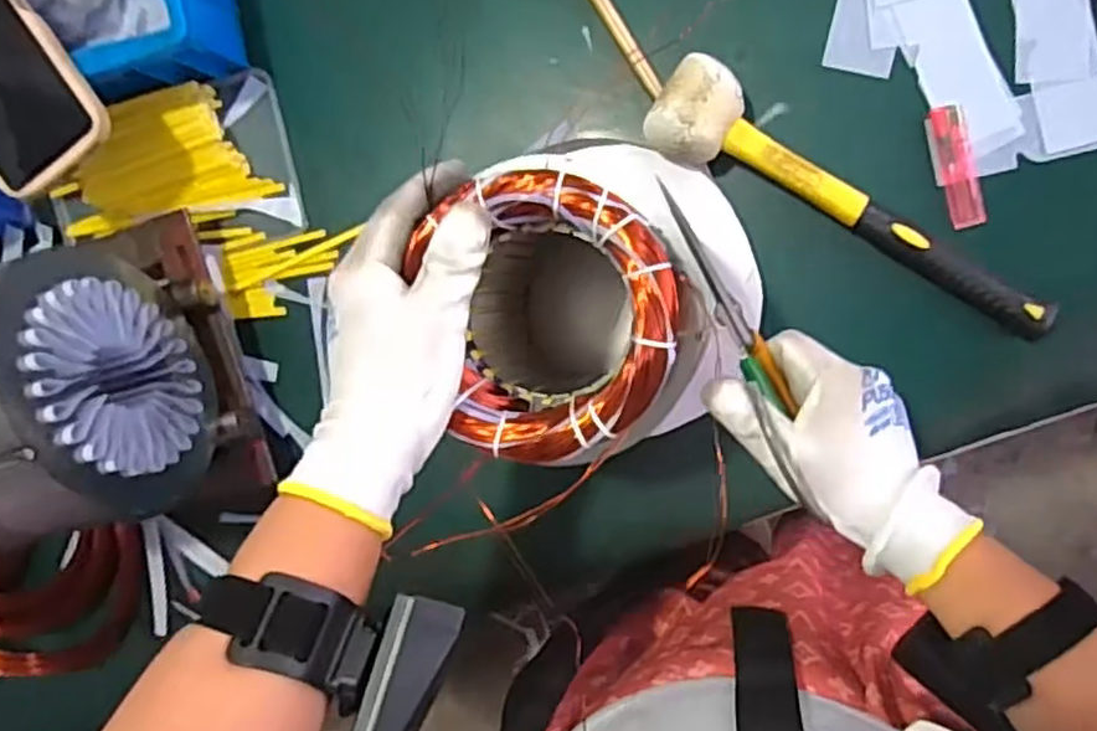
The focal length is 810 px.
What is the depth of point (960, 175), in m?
0.518
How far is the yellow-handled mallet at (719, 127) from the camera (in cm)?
50.7
